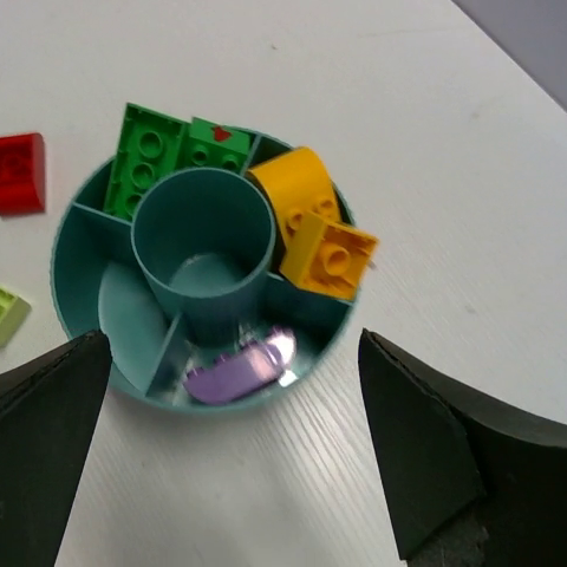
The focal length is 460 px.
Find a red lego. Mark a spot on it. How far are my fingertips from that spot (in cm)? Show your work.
Where the fingertips would meet: pixel (233, 342), depth ≈ 14.9 cm
Red lego: pixel (18, 156), depth ≈ 32.4 cm
Forward = object depth - fingertip depth = 32.4 - 14.9 = 17.5 cm
Right of the fingertips ≈ -15.9 cm
Down from the fingertips ≈ -11.1 cm
Distance = √(forward² + right² + down²) = √(17.5² + (-15.9)² + (-11.1)²) = 26.1 cm
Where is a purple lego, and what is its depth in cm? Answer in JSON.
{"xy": [265, 359], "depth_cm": 22.9}
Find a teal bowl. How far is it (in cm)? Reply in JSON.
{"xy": [102, 289], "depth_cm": 27.4}
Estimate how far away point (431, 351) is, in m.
0.304
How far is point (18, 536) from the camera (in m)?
0.091
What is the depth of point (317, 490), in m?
0.275
